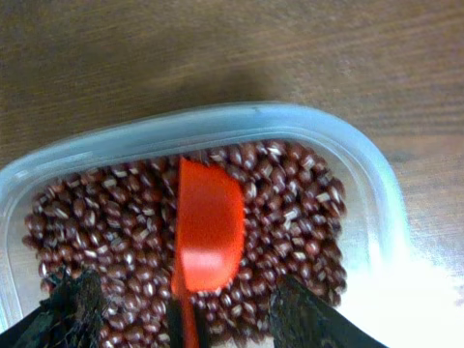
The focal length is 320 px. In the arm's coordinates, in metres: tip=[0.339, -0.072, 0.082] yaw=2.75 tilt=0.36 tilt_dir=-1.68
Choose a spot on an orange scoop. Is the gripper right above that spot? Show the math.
Orange scoop: at (209, 222)
Going straight down, the gripper lands at: (198, 254)
Offset right in the picture ~ 0.005 m
Offset up in the picture ~ 0.013 m
Picture right, in the arm's axes = (cos(yaw), sin(yaw)) = (cos(2.75), sin(2.75)) = (-0.924, 0.382)
Picture up, in the arm's axes = (-sin(yaw), cos(yaw)) = (-0.382, -0.924)
Move = offset right * picture right + offset up * picture up = 0.005 * (-0.924, 0.382) + 0.013 * (-0.382, -0.924) = (-0.010, -0.010) m
New position = tip + move = (0.339, -0.072) + (-0.010, -0.010) = (0.329, -0.082) m
Distance to move = sqrt((-0.010)**2 + (-0.010)**2) = 0.014 m
Lined up (within 0.02 m)? 0.014 < 0.02, so yes
